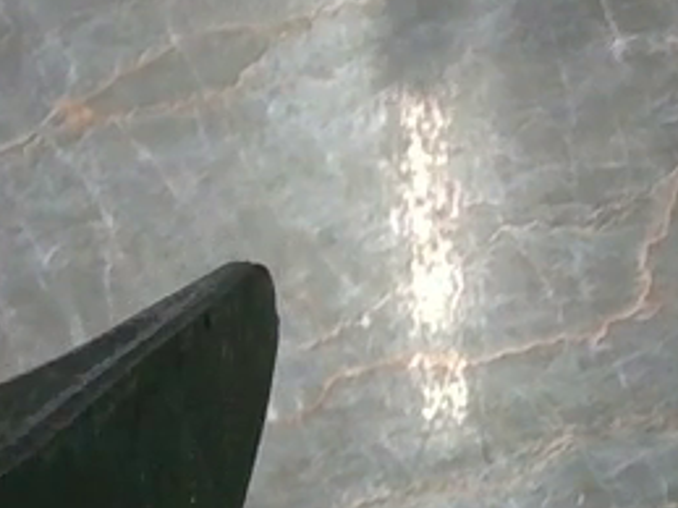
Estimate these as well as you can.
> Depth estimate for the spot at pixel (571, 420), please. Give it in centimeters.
33.9
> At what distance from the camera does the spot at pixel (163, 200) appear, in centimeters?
33.5
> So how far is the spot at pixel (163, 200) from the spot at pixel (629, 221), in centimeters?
13.1
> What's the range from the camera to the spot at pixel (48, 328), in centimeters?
35.3
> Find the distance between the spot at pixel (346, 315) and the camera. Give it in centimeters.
33.9
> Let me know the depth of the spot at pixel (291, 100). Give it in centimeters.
32.0
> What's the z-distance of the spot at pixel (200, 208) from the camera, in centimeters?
33.4
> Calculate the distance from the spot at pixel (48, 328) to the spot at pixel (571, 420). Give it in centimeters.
15.2
